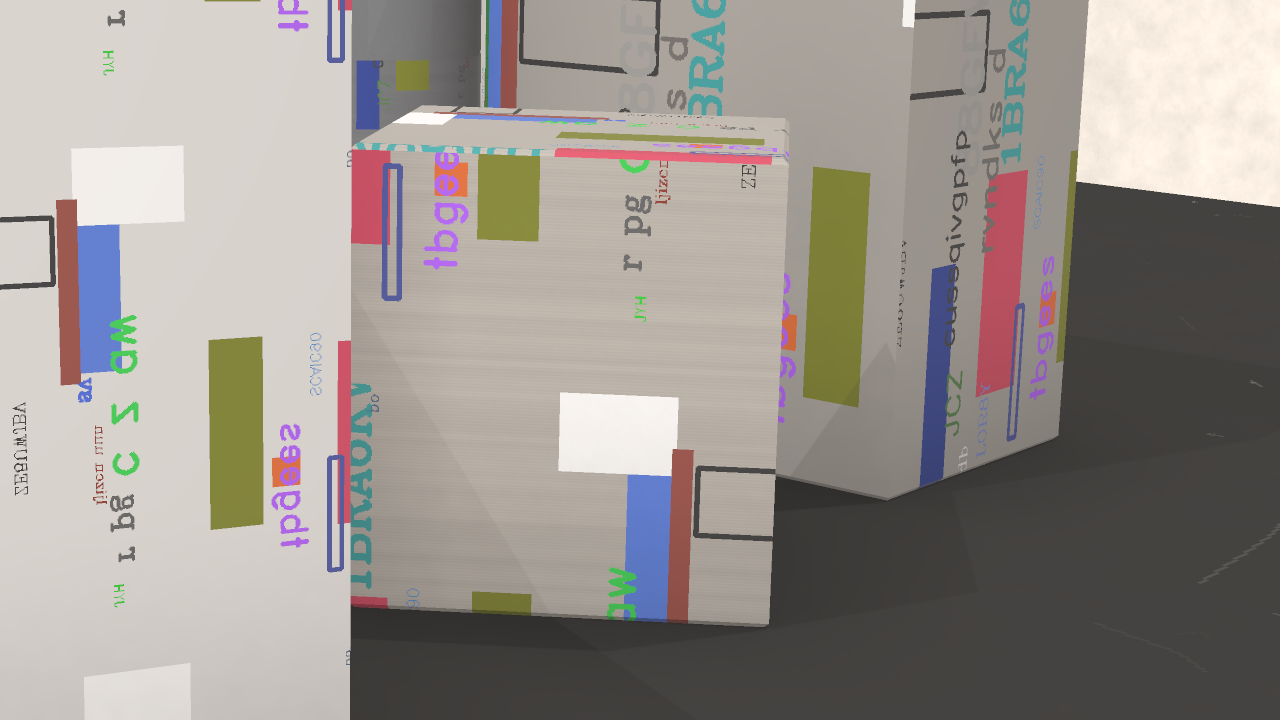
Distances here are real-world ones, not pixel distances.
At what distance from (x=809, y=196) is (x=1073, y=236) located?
13.87 inches

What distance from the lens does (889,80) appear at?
1.313 feet

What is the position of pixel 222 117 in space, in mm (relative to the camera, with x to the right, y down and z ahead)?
(-46, -27, 247)

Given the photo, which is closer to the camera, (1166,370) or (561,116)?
(561,116)

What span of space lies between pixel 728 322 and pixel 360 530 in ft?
0.214

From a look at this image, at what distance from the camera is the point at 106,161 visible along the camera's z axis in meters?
0.242

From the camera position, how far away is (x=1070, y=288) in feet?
2.124

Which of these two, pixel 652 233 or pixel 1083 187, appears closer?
pixel 652 233

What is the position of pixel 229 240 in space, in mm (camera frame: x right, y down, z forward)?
(-46, -13, 250)

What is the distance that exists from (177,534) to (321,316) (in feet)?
0.098

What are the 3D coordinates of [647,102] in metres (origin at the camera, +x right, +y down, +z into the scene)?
(0.001, -0.050, 0.435)

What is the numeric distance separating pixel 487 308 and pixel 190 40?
0.097 meters

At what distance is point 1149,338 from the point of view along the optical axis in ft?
1.892

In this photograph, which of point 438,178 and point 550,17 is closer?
point 438,178

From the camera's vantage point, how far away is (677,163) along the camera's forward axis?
1.072ft

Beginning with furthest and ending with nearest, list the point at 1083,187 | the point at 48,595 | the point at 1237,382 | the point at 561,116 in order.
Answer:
the point at 1083,187 → the point at 1237,382 → the point at 561,116 → the point at 48,595

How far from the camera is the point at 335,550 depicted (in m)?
0.263

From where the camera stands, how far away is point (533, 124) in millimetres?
363

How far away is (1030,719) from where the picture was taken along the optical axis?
306 millimetres

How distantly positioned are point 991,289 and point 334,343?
20.4 cm

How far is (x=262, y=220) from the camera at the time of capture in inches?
9.89

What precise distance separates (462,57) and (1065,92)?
4.82 inches

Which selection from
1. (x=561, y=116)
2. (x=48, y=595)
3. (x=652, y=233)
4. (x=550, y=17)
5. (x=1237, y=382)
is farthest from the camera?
(x=1237, y=382)
